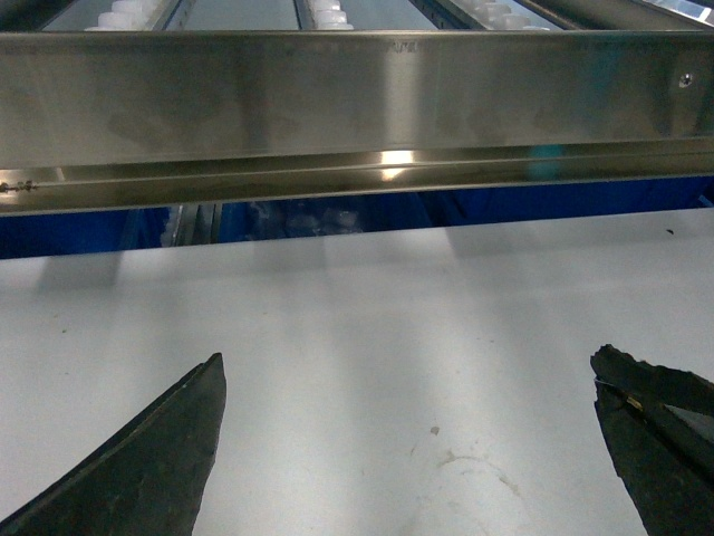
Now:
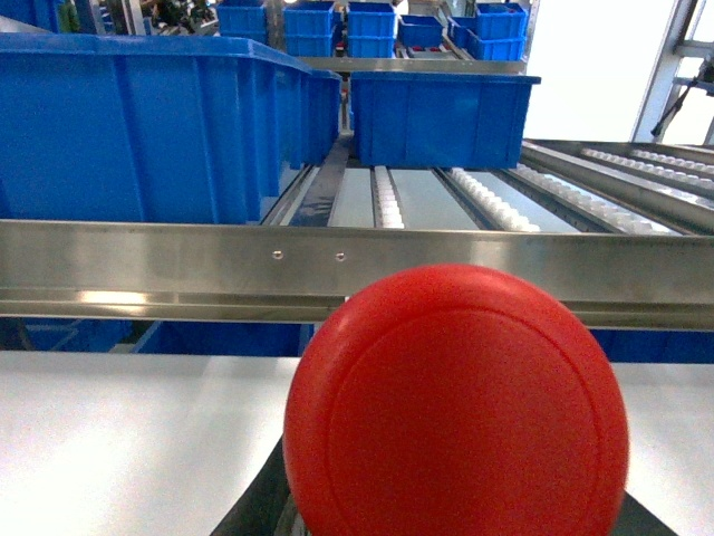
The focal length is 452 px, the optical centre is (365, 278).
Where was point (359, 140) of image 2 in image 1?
out of view
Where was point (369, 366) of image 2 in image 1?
moved
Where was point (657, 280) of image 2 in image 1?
[511, 112]
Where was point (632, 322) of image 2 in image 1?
[474, 177]
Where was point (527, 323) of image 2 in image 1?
moved
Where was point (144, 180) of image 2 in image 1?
out of view
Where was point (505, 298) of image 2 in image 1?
moved
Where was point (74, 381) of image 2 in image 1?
out of view
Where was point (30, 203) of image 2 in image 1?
out of view
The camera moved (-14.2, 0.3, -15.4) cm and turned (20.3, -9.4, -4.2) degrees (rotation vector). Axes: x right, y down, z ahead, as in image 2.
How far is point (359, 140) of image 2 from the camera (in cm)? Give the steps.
Same point in image 1: out of view, so can't triangulate
Estimated depth ≈ 88.5 cm
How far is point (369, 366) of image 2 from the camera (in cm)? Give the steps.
Same point in image 1: it moved, so can't triangulate
Estimated depth ≈ 6.1 cm
